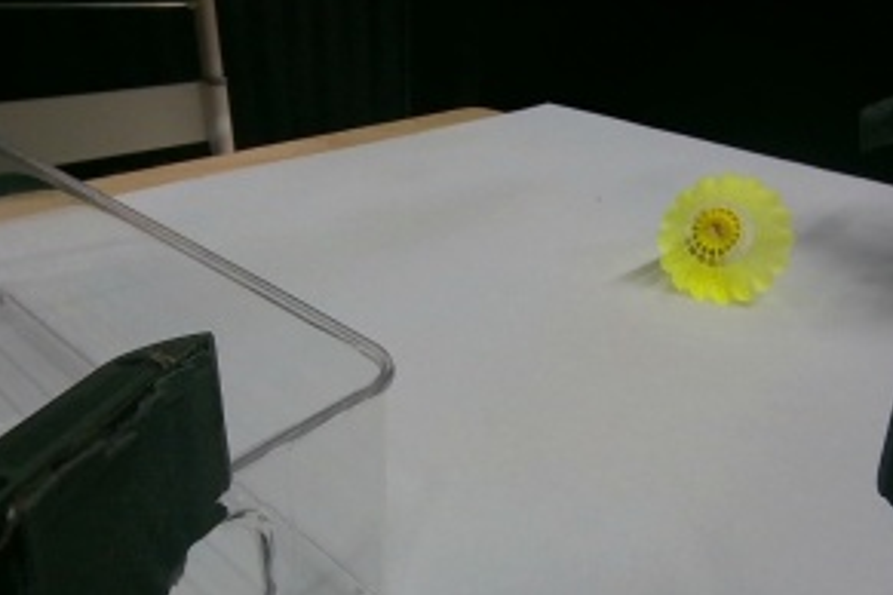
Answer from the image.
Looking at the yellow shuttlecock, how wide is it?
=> About 6.5 cm.
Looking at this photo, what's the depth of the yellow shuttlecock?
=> About 33.8 cm.
